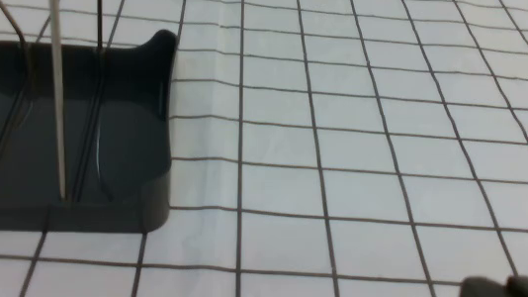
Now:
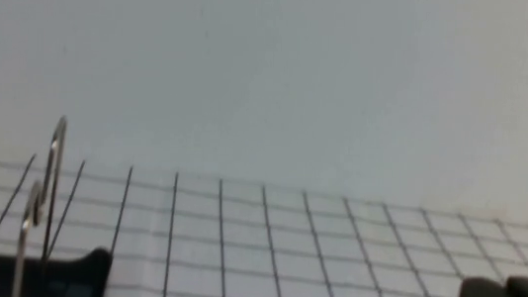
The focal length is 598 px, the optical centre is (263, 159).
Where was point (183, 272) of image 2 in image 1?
[260, 65]
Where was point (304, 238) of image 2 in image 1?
[399, 25]
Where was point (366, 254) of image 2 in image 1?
[476, 40]
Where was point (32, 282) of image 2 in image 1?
[91, 77]
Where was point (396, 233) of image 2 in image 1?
[509, 16]
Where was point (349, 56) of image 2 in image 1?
out of view
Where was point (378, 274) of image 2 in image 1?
[491, 60]
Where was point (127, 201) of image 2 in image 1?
out of view
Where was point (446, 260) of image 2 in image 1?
out of view
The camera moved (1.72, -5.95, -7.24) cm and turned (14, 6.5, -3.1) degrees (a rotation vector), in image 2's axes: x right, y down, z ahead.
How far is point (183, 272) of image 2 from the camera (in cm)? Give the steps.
In image 1: (260, 65)
Lens distortion: small
With the camera's turn undone = (260, 65) rotated by (-14, -6.5, 3.1) degrees = (193, 210)
Shift in y = 210 - 272 = -62 px
Pixels from centre = 210 - 159 = 51 px
Depth = (focal length * move down - pixels from centre * move ahead) / shift = (598 * (-5.95) - 51 * (-7.24)) / (-62) = (-3558.1 - (-369.24)) / (-62) = -3188.86 / (-62) = 51.4 cm
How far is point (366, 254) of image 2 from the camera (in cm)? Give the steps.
In image 1: (476, 40)
Lens distortion: small
With the camera's turn undone = (476, 40) rotated by (-14, -6.5, 3.1) degrees = (401, 199)
Shift in y = 199 - 254 = -55 px
Pixels from centre = 199 - 159 = 40 px
Depth = (focal length * move down - pixels from centre * move ahead) / shift = (598 * (-5.95) - 40 * (-7.24)) / (-55) = (-3558.1 - (-289.6)) / (-55) = -3268.5 / (-55) = 59.4 cm
